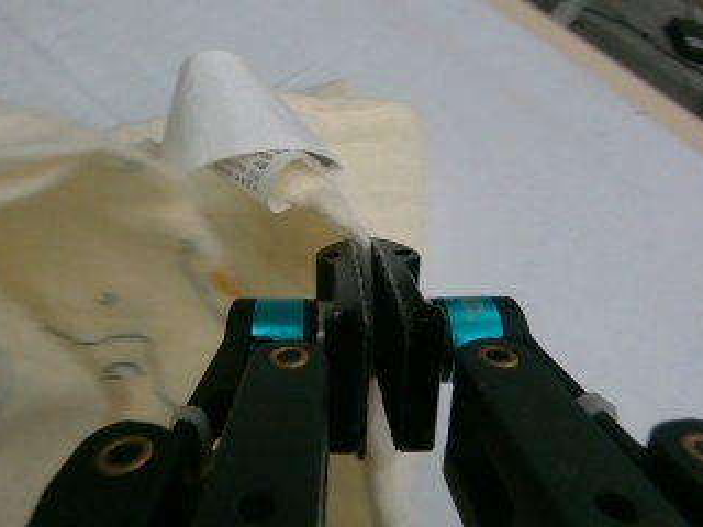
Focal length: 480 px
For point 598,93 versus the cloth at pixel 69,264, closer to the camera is the cloth at pixel 69,264.
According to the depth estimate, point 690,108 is 156 centimeters from the camera.
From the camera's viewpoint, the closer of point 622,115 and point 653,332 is point 653,332.
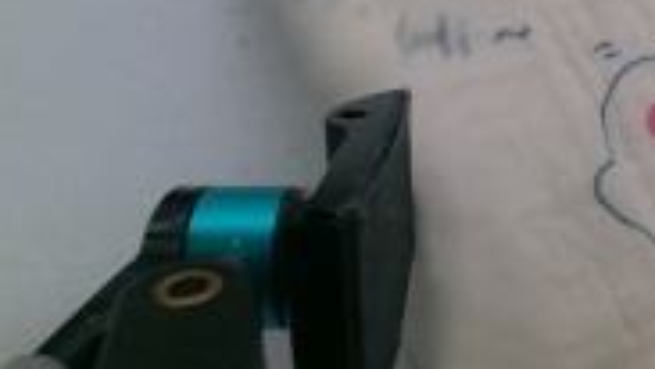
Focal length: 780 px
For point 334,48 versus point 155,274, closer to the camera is point 155,274.
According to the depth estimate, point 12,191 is 15 centimeters from the camera.
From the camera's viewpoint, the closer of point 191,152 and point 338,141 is point 338,141.
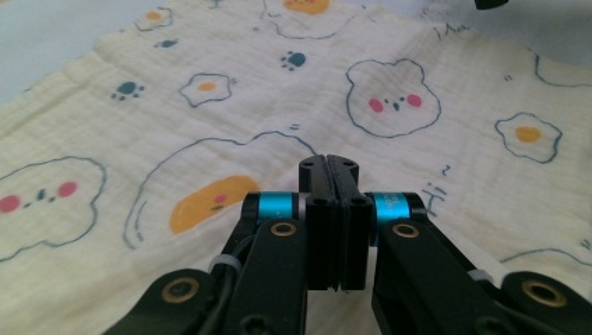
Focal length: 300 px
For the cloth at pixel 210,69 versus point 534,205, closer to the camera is point 534,205.
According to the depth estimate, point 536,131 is 15 centimeters from the camera.
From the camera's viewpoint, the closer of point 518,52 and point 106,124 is point 106,124.
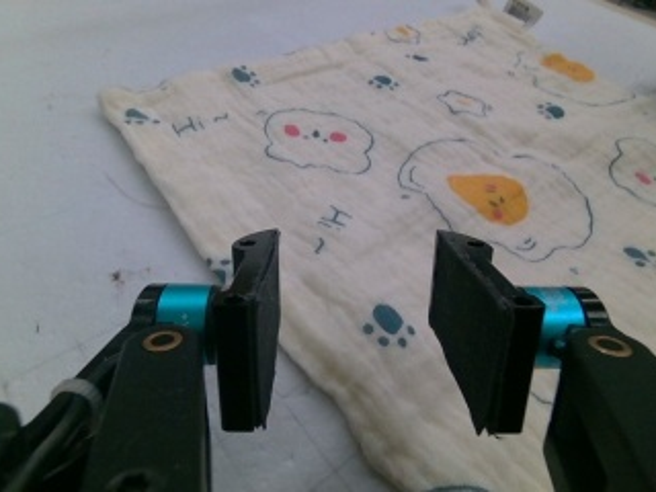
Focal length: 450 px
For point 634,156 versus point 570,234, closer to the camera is point 570,234.
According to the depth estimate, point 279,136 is 22 centimeters from the camera.
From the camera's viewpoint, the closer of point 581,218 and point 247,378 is point 247,378.
